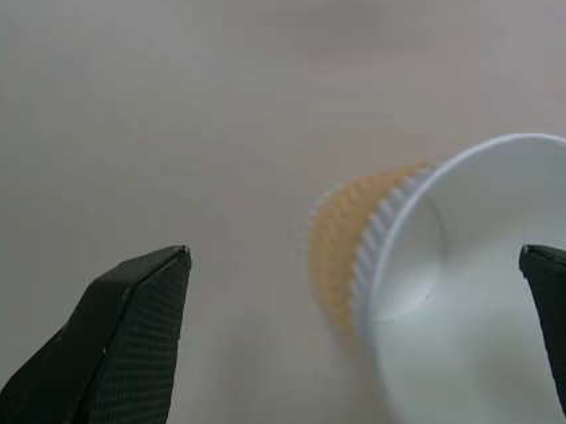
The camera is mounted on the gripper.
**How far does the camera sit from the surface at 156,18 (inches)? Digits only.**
7

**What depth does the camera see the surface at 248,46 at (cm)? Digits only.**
18

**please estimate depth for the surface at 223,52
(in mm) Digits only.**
177

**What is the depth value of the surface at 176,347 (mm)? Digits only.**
97

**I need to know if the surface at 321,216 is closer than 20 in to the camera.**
Yes

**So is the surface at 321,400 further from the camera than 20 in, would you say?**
No

